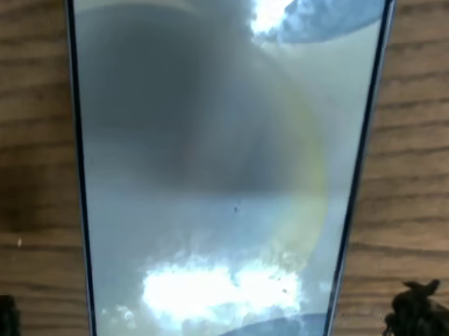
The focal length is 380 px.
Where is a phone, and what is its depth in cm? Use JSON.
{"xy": [227, 59], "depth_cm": 9.0}
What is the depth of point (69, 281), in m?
0.120
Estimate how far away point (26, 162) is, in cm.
10.6
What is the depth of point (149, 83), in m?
0.092
